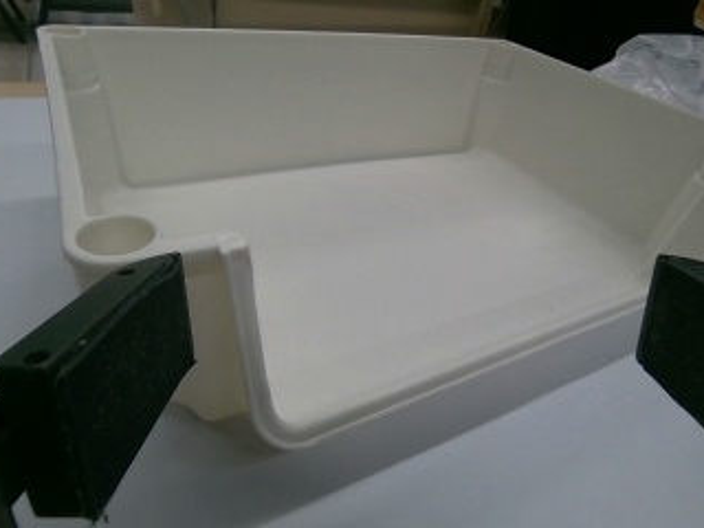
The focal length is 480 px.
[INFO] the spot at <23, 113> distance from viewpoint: 13.6 inches
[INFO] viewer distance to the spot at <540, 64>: 12.5 inches
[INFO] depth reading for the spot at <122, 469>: 2.8 inches
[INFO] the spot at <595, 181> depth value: 11.7 inches
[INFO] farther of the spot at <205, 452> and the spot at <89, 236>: the spot at <205, 452>
